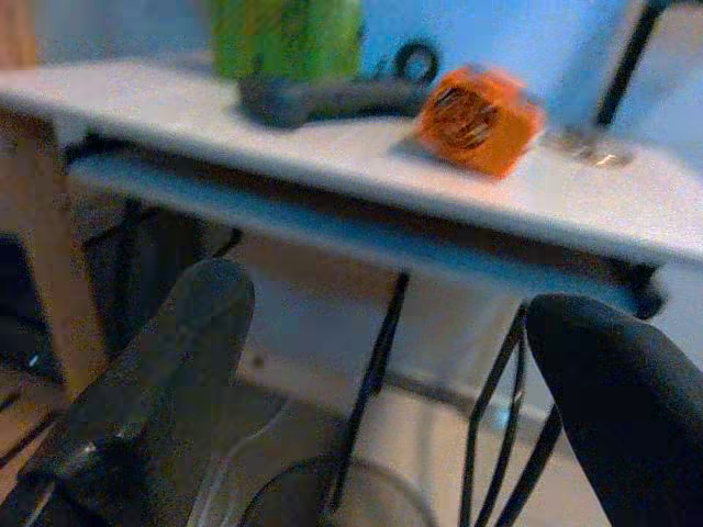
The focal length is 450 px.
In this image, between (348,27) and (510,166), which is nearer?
(510,166)

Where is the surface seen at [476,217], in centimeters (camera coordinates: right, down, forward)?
(8.5, -3.2, 31.1)

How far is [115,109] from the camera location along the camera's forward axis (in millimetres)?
387

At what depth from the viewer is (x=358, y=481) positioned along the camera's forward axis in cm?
80.2

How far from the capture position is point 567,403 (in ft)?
0.288

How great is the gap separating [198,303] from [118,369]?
16 millimetres

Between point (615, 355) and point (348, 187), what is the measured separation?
26.7 centimetres

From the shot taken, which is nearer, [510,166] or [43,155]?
[510,166]

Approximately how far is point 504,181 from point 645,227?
105 millimetres

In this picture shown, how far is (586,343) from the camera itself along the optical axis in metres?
0.082

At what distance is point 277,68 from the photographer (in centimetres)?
49.8

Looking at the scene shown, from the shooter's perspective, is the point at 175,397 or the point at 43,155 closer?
the point at 175,397

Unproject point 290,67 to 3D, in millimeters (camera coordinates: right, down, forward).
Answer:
(-73, -220, 493)

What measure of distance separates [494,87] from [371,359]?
443mm

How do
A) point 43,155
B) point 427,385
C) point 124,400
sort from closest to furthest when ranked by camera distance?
point 124,400, point 43,155, point 427,385

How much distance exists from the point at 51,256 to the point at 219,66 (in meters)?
0.303

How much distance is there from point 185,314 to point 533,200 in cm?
31.3

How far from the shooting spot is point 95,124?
0.365 m

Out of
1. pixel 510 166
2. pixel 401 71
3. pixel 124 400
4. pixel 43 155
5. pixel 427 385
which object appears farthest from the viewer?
pixel 427 385

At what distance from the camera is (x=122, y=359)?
6.4cm

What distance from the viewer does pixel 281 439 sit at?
88.7 cm

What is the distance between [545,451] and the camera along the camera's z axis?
0.514 m

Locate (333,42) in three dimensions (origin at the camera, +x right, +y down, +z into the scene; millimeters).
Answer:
(-26, -258, 512)
